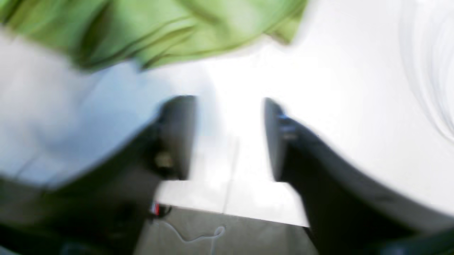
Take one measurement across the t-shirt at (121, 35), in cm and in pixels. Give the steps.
Physical size ≈ 24.0 cm
Endpoints: (21, 35), (294, 35)
Apparent size = 294 − 21 = 273 px
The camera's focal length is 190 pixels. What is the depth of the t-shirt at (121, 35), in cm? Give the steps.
Distance = focal length × physical size ÷ apparent size = 190 × 24.0 ÷ 273 = 16.7 cm
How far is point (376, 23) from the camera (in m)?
0.195
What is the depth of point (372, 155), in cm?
21.1
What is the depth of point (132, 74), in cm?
17.4
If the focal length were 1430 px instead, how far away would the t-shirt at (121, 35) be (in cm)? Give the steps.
Distance = focal length × physical size ÷ apparent size = 1430 × 24.0 ÷ 273 = 125.7 cm
